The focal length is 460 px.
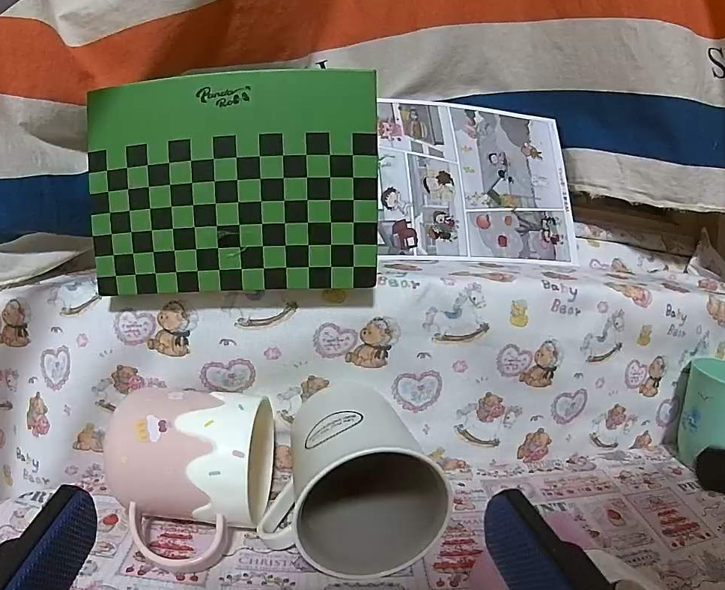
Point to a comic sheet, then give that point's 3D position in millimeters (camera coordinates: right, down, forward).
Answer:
[477,187], at (107, -100, 408)

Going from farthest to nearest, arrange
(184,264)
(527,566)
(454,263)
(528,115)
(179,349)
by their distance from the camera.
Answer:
(528,115) → (454,263) → (179,349) → (184,264) → (527,566)

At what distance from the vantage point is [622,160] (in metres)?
0.40

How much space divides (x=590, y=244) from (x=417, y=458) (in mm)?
325

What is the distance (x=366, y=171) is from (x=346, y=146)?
0.02m

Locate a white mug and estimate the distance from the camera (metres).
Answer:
[365, 479], 0.271 metres

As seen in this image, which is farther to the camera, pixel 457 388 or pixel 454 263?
pixel 454 263

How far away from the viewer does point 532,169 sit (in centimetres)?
42.6

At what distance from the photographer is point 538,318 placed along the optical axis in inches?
12.36

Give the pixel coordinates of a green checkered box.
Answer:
(237, 194)

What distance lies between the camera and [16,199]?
0.892ft

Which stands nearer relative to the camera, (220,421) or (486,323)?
(220,421)

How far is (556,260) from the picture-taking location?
0.42 m

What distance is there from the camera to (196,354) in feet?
0.92

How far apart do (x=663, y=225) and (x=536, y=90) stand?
22.2 centimetres

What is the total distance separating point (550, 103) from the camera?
0.43m

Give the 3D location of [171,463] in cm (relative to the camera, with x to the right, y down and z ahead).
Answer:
(-10.0, 8.9, 21.8)

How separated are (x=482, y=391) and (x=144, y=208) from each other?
0.26 meters

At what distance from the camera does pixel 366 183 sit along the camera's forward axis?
0.26 meters

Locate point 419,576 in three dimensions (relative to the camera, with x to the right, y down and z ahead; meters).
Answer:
(0.036, 0.151, 0.217)

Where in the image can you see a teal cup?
(720, 408)
